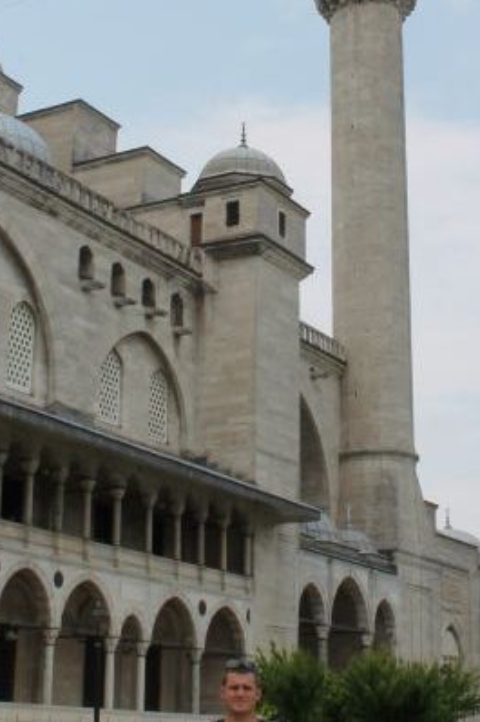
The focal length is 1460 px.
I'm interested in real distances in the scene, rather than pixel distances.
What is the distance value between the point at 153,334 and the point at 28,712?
13.0 metres

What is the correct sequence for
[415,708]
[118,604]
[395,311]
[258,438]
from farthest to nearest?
[395,311], [258,438], [118,604], [415,708]

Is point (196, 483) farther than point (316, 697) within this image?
Yes

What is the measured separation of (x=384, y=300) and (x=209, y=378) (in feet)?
29.1

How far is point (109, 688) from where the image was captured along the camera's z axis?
33.2 m

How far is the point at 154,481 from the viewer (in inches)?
1356

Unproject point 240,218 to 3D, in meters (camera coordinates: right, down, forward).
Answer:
(0.00, -4.04, 41.40)

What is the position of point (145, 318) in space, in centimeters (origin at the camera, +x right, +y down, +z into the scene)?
(-244, -111, 3803)

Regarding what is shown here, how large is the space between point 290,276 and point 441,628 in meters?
15.2

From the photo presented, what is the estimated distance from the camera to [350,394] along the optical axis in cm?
4774

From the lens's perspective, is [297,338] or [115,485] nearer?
[115,485]

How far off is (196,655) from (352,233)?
16.5 meters

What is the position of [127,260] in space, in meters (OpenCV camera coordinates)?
(-2.88, -2.58, 37.46)

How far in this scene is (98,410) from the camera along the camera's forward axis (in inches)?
1425

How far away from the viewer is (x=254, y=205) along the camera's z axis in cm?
4127

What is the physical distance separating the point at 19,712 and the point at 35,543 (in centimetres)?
405

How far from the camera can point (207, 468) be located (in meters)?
37.7

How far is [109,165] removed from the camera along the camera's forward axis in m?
45.7

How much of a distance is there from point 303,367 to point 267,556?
8.02m

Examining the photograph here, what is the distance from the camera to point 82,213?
1379 inches

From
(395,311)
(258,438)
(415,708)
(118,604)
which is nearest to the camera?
(415,708)

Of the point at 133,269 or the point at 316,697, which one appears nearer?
the point at 316,697

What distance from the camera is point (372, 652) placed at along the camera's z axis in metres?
27.5
